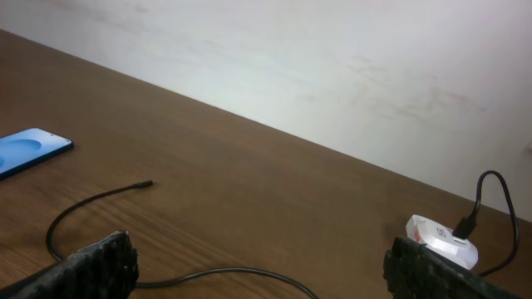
[request] After a left-right flip of the picture, where would the phone sit relative to the white adapter: left or right?
[reply] right
[request] A list of the two items meant to run from left to right was accidentally written right to left. Which item heads that mistaken list, the white adapter or the phone?
[reply] the white adapter
[request] Ranked by vertical place in the image, with rank 1 nearest the top edge, which of the white adapter or the phone has the lower-numbered rank?
[reply] the phone
[request] If the image is read out row by row starting from the top, is the white adapter reached before the phone?
[reply] no
